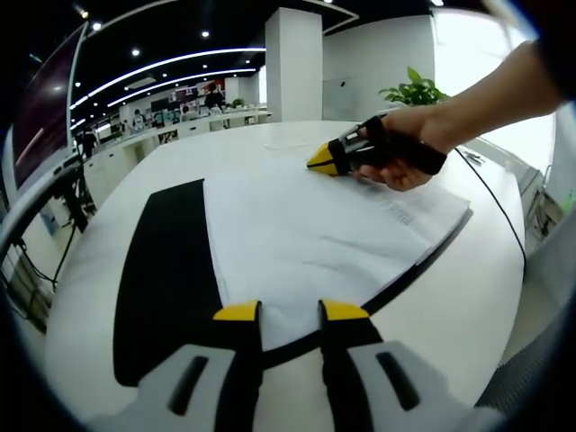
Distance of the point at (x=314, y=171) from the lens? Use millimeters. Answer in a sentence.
The range from the camera to the point at (x=314, y=171) is 305 mm.

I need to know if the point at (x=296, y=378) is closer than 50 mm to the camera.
no

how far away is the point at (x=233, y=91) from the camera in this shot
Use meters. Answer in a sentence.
Relative to the camera, the point at (x=233, y=91) sits at a depth of 5.495 m.

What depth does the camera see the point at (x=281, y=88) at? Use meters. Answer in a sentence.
From the lens, the point at (x=281, y=88) is about 2.303 m away.

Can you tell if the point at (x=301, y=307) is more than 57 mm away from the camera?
yes

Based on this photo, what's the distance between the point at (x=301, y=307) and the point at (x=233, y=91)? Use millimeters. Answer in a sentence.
The direct distance between the point at (x=301, y=307) and the point at (x=233, y=91) works out to 7306 mm.

